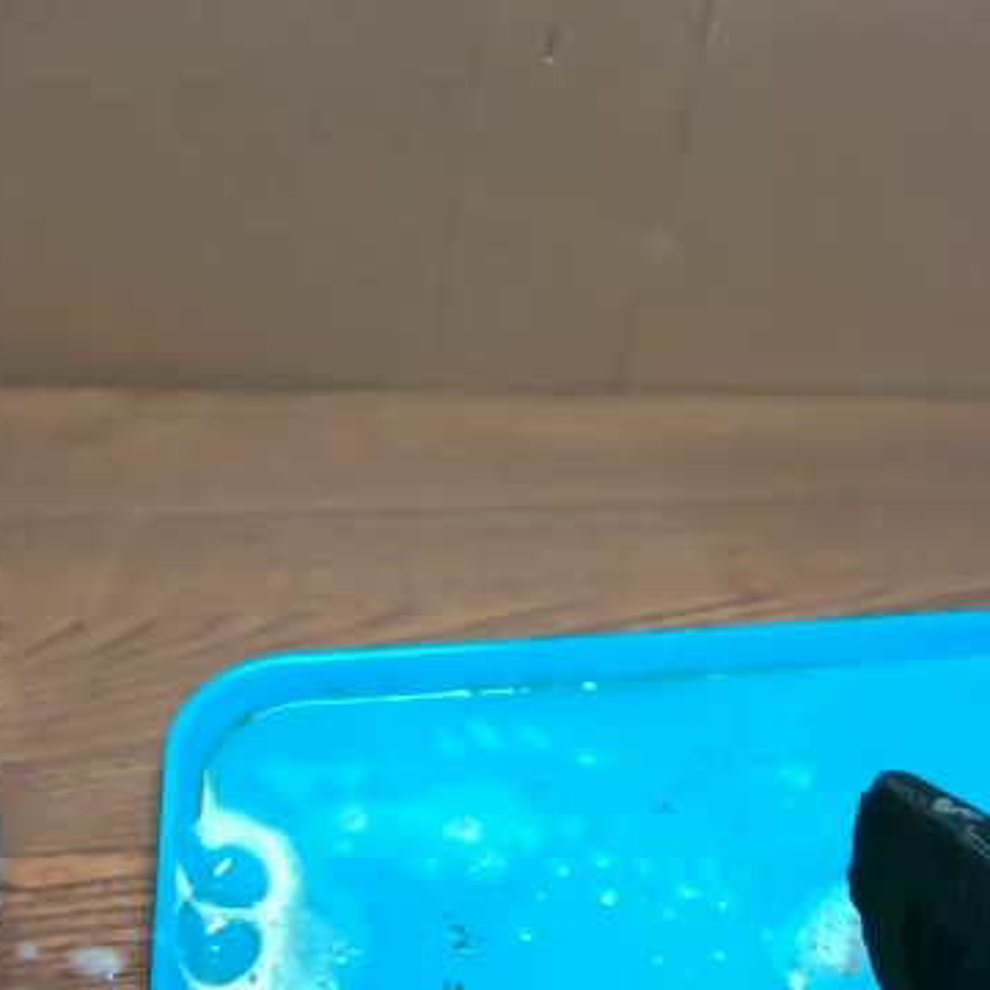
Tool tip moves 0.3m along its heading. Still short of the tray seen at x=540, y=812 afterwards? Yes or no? No
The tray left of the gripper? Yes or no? No
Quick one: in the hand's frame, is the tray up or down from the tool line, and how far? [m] Down: 0.163m
